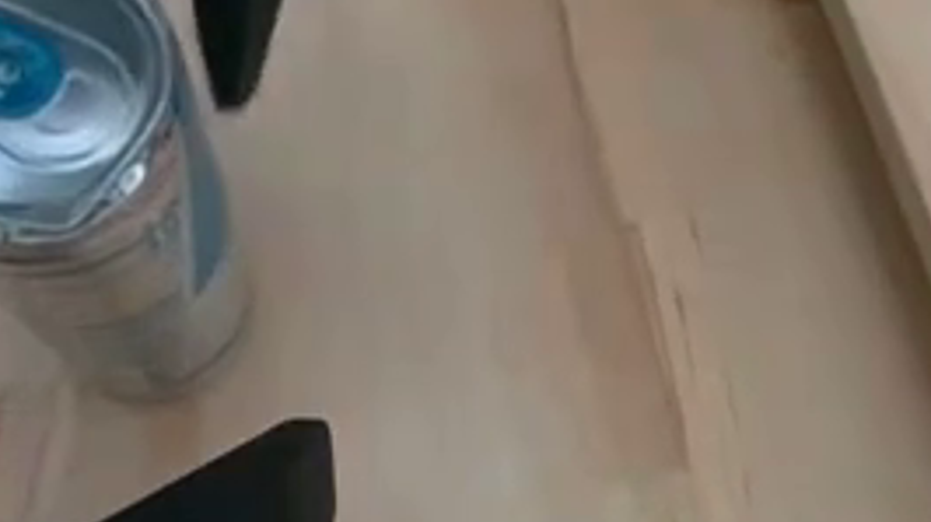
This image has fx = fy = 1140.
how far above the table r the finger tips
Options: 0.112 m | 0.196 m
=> 0.196 m
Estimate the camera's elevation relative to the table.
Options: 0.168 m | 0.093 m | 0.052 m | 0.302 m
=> 0.302 m
